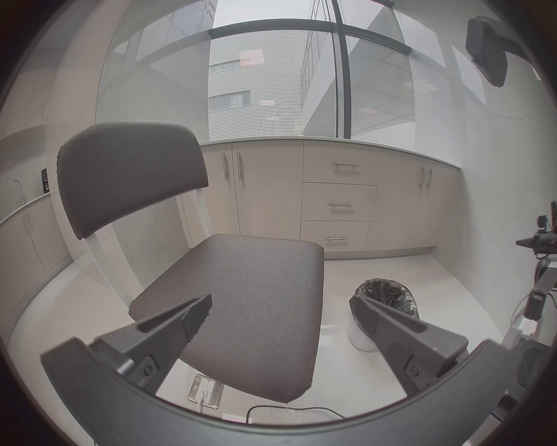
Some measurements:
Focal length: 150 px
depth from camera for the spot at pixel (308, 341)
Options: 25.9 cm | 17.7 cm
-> 17.7 cm
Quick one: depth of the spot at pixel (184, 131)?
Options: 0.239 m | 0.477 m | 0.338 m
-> 0.338 m
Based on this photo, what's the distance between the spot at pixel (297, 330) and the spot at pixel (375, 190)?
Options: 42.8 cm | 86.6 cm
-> 86.6 cm
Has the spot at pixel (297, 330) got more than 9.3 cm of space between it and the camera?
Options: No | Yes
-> Yes
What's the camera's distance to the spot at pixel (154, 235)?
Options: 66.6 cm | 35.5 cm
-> 66.6 cm
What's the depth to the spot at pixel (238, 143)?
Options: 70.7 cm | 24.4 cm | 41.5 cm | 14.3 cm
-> 70.7 cm
